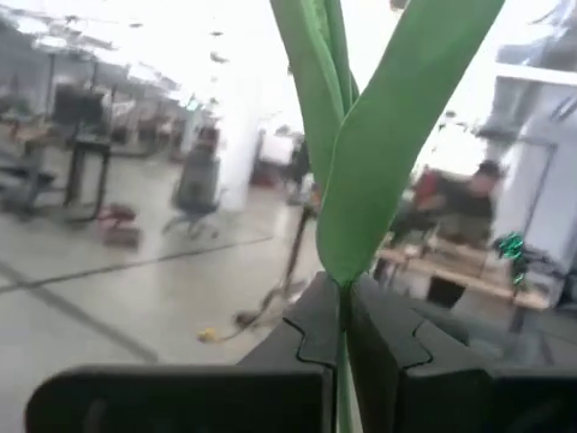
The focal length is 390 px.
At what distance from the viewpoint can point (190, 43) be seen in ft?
13.530

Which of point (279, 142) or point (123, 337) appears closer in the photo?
point (123, 337)

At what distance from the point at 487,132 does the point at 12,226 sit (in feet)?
14.986

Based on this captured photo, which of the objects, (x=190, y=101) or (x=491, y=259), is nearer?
(x=491, y=259)

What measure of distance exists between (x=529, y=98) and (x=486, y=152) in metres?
0.576

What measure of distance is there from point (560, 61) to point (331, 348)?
4.176m

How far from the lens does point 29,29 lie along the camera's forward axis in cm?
414.3

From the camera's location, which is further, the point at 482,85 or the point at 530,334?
the point at 482,85

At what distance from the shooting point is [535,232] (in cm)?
342.8

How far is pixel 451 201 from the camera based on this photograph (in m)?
3.321

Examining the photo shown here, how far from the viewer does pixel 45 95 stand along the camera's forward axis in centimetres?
425.8

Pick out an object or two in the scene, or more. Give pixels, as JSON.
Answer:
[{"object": "leaf", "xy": [340, 260]}]

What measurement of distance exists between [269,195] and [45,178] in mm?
2497

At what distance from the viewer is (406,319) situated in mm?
74

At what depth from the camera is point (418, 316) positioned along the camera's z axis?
0.249 ft

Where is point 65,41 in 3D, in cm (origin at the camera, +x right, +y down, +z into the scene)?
(-232.7, -182.8, 414.6)

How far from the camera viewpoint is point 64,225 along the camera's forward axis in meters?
4.271

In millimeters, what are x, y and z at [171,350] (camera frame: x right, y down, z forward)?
(-733, 842, 2469)
